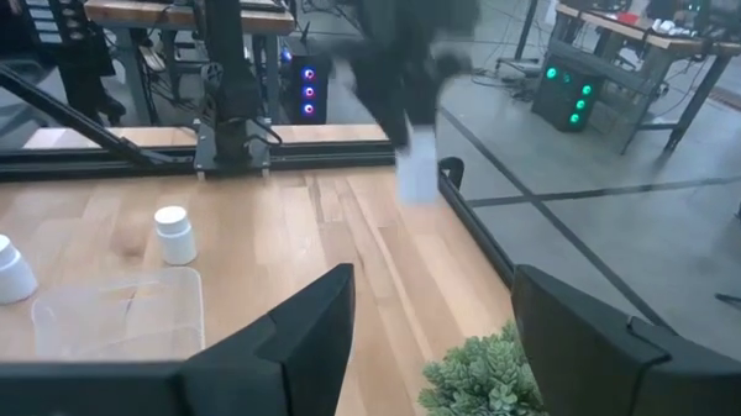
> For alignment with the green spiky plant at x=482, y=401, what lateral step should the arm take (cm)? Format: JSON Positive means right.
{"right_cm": 5.8}
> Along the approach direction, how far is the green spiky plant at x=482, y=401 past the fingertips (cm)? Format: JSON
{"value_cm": 14.4}
